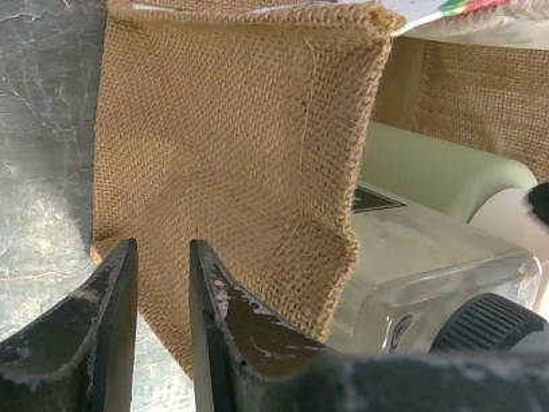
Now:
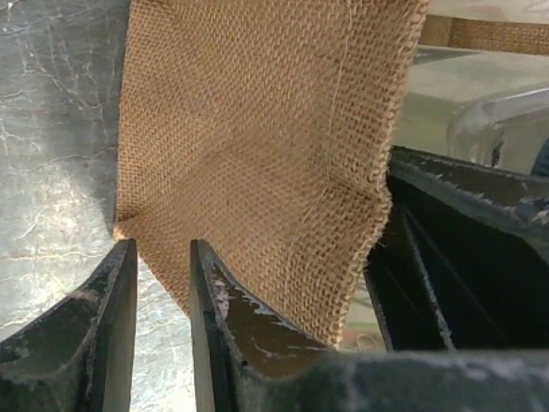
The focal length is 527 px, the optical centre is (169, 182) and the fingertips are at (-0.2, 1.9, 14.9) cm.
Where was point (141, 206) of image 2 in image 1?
[118, 226]
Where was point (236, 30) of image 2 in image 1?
[207, 61]
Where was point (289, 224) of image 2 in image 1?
[264, 257]
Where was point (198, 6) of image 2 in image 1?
[171, 34]
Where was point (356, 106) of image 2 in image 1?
[322, 150]
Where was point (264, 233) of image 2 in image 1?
[237, 264]
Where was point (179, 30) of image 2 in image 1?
[153, 55]
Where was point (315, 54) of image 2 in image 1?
[283, 94]
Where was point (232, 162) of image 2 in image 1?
[198, 188]
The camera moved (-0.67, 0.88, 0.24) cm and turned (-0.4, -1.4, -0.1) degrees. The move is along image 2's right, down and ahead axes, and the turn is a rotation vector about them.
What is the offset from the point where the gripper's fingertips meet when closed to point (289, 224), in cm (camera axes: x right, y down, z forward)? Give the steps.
In image 1: (264, 257)
Lens distortion: small
With the camera's turn undone = (264, 257) rotated by (0.4, 1.4, 0.1) degrees = (277, 254)
Disparity in y = 254 − 224 = 30 px
Pixels from centre = 254 − 182 = 72 px
Depth = (focal length × move down − pixels from centre × move ahead) / disparity = (527 × 0.88 − 72 × 0.24) / 30 = (463.76 − 17.28) / 30 = 446.48 / 30 = 14.9 cm
Right of the camera = (x − centre x) × depth / focal length = (289 − 169) × 14.9 / 527 = 3.4 cm
Down from the camera = (y − centre y) × depth / focal length = (224 − 182) × 14.9 / 527 = 1.2 cm
Offset = (right, down, depth) − fingertips = (3.4, 1.2, 14.9) − (-0.2, 1.9, 14.9) = (3.6, -0.7, 0.0) cm
Would closing now pinch that exact spot? maybe
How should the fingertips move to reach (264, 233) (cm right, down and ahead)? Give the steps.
In image 1: (237, 264)
Lens distortion: small
With the camera's turn undone = (237, 264) rotated by (0.4, 1.4, 0.1) degrees = (250, 261)
Disparity in y = 261 − 233 = 28 px
Pixels from centre = 261 − 182 = 79 px
Depth = (focal length × move down − pixels from centre × move ahead) / disparity = (527 × 0.88 − 79 × 0.24) / 28 = (463.76 − 18.96) / 28 = 444.8 / 28 = 15.9 cm
Right of the camera = (x − centre x) × depth / focal length = (264 − 169) × 15.9 / 527 = 2.9 cm
Down from the camera = (y − centre y) × depth / focal length = (233 − 182) × 15.9 / 527 = 1.5 cm
Offset = (right, down, depth) − fingertips = (2.9, 1.5, 15.9) − (-0.2, 1.9, 14.9) = (3.1, -0.4, 1.0) cm
Would closing now pinch that exact spot? maybe
